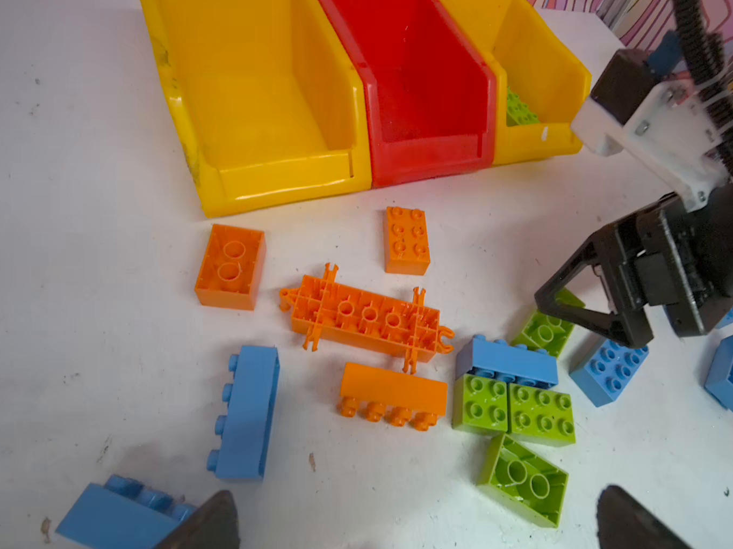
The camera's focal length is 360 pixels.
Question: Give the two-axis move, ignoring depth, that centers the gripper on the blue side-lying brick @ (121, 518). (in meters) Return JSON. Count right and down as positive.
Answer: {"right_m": -0.126, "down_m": 0.059}

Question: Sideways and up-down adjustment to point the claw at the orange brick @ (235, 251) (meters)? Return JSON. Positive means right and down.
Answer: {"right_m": -0.116, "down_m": -0.010}

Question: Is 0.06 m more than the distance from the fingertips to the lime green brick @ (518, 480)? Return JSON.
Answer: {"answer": false}

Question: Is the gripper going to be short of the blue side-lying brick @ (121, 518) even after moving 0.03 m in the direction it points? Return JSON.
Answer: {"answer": true}

